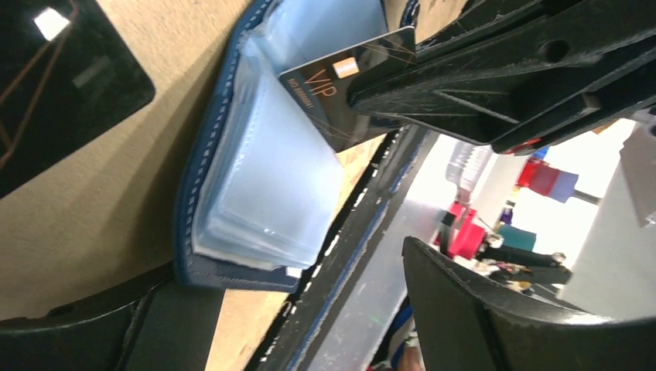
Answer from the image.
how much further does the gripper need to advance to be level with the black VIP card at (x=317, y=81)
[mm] 40 mm
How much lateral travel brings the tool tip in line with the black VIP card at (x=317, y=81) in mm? Right by 2 mm
